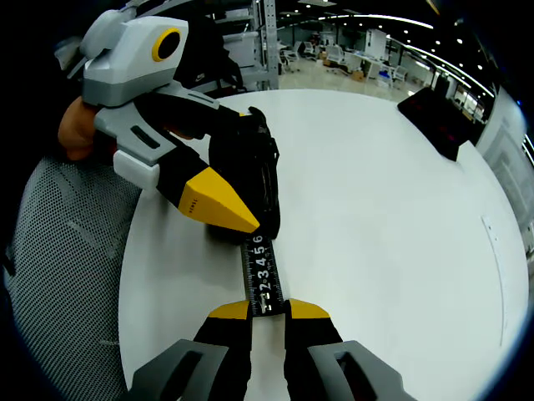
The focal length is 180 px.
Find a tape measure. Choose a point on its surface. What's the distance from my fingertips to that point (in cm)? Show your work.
Where the fingertips would meet: at (274, 293), depth ≈ 12.5 cm
Tape measure: at (262, 281), depth ≈ 11.2 cm
Forward = object depth - fingertip depth = 11.2 - 12.5 = -1.3 cm
Right of the fingertips ≈ -0.8 cm
Down from the fingertips ≈ -1.5 cm
Straight-line distance = sqrt(forward^2 + right^2 + down^2) = sqrt((-1.3)^2 + (-0.8)^2 + (-1.5)^2) = 2.1 cm
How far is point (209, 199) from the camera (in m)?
0.10
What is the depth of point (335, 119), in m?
0.28
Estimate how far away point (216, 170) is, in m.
0.12
